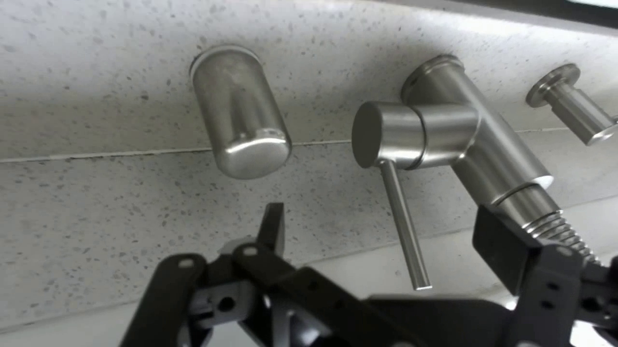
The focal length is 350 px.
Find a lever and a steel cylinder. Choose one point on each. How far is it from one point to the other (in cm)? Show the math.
Lever: at (405, 225), depth ≈ 20.2 cm
Steel cylinder: at (239, 111), depth ≈ 18.2 cm
Difference across the image ≈ 11.0 cm
Depth difference = 20.2 − 18.2 = 2.0 cm
Distance = √(difference across the image² + depth difference²) = √(11.0² + 2.0²) = 11.2 cm
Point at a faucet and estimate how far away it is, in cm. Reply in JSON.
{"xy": [493, 145], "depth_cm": 23.2}
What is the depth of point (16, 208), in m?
0.20
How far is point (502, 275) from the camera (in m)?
0.14
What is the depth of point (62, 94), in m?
0.19
